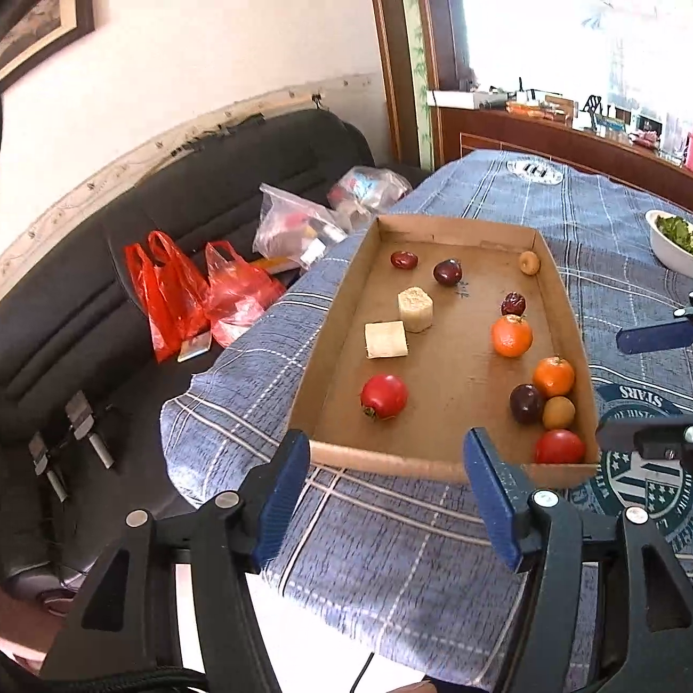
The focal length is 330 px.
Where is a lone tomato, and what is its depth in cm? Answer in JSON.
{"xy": [384, 396], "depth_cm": 22.2}
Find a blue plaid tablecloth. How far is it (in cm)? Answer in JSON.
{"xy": [615, 256], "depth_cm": 34.2}
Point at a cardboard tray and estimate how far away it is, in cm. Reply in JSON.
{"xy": [341, 369], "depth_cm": 27.2}
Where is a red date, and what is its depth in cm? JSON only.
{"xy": [513, 304], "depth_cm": 28.7}
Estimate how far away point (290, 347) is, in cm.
27.9
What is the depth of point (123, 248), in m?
0.708
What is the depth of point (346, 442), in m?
0.227
